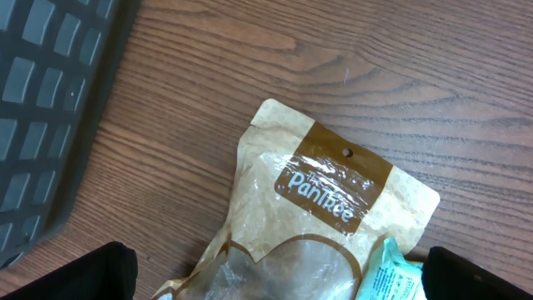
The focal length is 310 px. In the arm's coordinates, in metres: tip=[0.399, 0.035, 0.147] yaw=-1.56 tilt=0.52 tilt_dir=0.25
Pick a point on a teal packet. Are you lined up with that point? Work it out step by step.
Teal packet: at (391, 298)
Spot straight below the gripper: (298, 206)
Offset right in the image ≈ 0.064 m
Offset up in the image ≈ -0.060 m
Image right, in the arm's axes = (cos(yaw), sin(yaw)) = (cos(-1.56), sin(-1.56)) = (0.011, -1.000)
Image up, in the arm's axes = (-sin(yaw), cos(yaw)) = (1.000, 0.011)
Move = offset right × image right + offset up × image up = 0.064 × (0.011, -1.000) + (-0.060) × (1.000, 0.011) = (-0.059, -0.065) m
New position = tip + move = (0.399, 0.035) + (-0.059, -0.065) = (0.340, -0.030) m
Distance to move = √((-0.059)² + (-0.065)²) = 0.088 m
Lined up (within 0.02 m)? 0.088 ≥ 0.02, so no
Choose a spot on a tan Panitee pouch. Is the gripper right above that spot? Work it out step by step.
Tan Panitee pouch: at (324, 199)
Spot straight below the gripper: (298, 206)
Offset right in the image ≈ 0.019 m
Offset up in the image ≈ 0.006 m
Image right, in the arm's axes = (cos(yaw), sin(yaw)) = (cos(-1.56), sin(-1.56)) = (0.011, -1.000)
Image up, in the arm's axes = (-sin(yaw), cos(yaw)) = (1.000, 0.011)
Move = offset right × image right + offset up × image up = 0.019 × (0.011, -1.000) + 0.006 × (1.000, 0.011) = (0.006, -0.019) m
New position = tip + move = (0.399, 0.035) + (0.006, -0.019) = (0.405, 0.016) m
Distance to move = √(0.006² + (-0.019)²) = 0.01992 m
Lined up (within 0.02 m)? 0.01992 < 0.02, so yes
